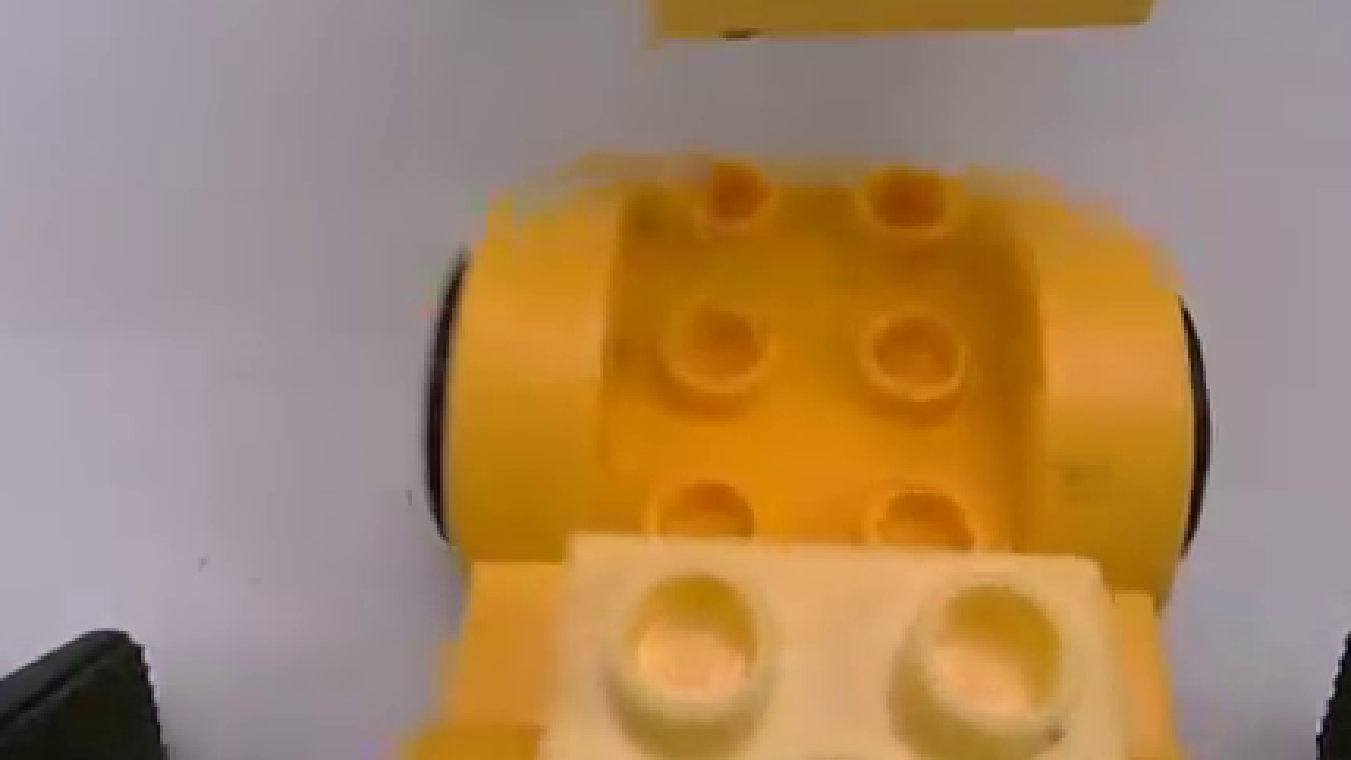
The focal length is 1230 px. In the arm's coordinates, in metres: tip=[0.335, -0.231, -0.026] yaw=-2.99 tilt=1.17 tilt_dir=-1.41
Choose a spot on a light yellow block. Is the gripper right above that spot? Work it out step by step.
Light yellow block: at (853, 755)
Where the gripper would land: (746, 695)
Error right in the picture ≈ 0.007 m
Error up in the picture ≈ -0.014 m
Picture right, in the arm's axes = (cos(yaw), sin(yaw)) = (cos(-2.99), sin(-2.99)) = (-0.989, -0.151)
Picture up, in the arm's axes = (-sin(yaw), cos(yaw)) = (0.151, -0.989)
Move = error right × picture right + error up × picture up = 0.007 × (-0.989, -0.151) + (-0.014) × (0.151, -0.989) = (-0.009, 0.013) m
Goal = tip + move = (0.335, -0.231) + (-0.009, 0.013) = (0.326, -0.218) m
Length of the move = √((-0.009)² + 0.013²) = 0.016 m
Lined up (within 0.02 m)? 0.016 < 0.02, so yes
